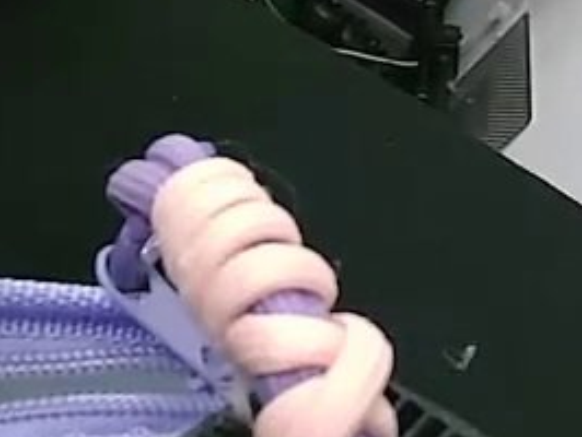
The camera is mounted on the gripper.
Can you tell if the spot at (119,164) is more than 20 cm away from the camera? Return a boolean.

True

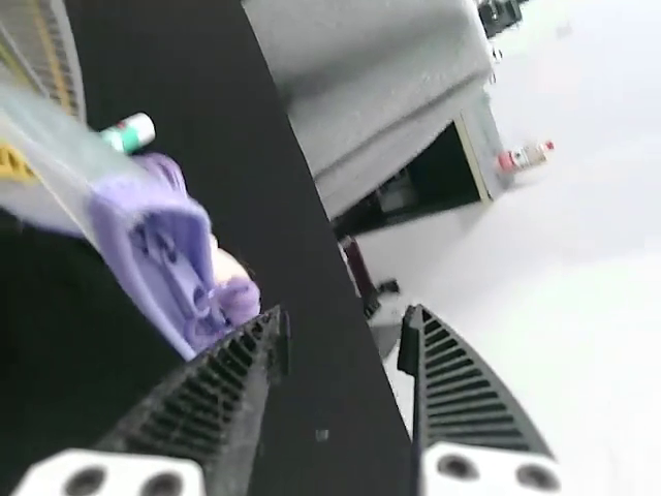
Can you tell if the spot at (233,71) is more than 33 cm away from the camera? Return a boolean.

True

